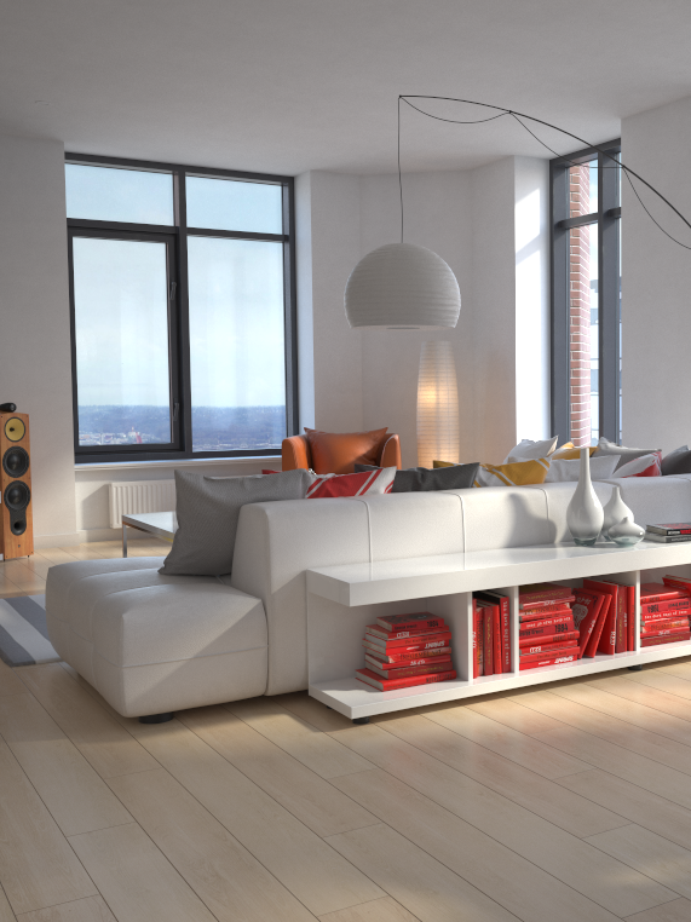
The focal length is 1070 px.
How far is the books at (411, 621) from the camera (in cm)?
394.4
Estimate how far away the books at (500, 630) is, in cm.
409.2
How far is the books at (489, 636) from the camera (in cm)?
407.0
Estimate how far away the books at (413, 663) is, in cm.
394.3
